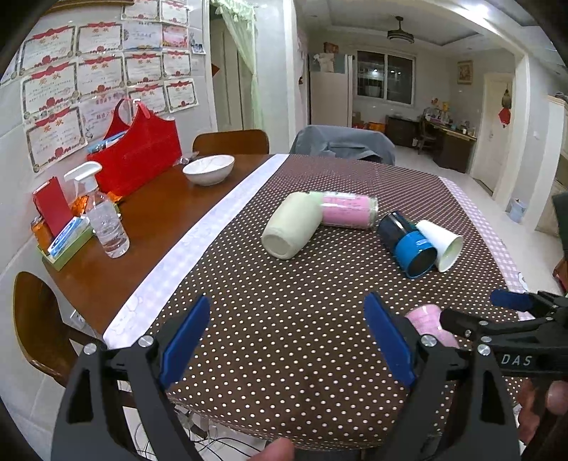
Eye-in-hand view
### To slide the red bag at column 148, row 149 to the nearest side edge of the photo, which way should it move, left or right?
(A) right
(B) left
B

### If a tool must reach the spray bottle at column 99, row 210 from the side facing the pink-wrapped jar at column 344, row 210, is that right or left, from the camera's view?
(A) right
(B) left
A

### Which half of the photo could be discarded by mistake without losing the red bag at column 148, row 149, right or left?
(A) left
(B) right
B

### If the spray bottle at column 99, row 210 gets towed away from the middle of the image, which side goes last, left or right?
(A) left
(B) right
B

